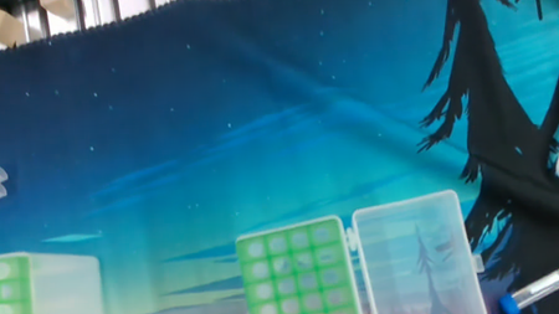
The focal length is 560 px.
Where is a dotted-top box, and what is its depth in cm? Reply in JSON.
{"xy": [301, 289], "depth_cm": 43.8}
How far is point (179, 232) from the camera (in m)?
0.58
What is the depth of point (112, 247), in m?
0.59
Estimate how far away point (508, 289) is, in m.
0.56
